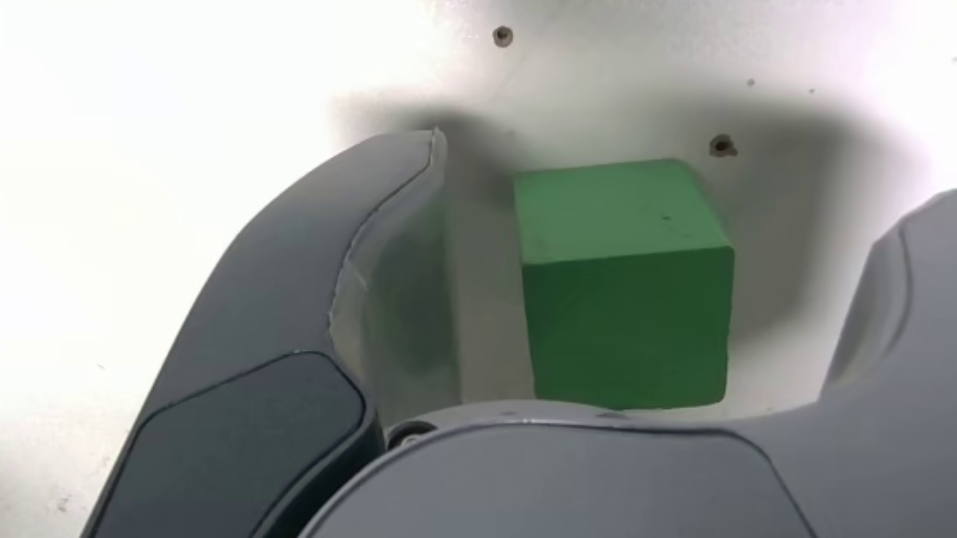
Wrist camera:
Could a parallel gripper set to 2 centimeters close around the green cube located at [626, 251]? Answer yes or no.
No.
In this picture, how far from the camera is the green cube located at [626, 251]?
Estimated at 12.8 centimeters.
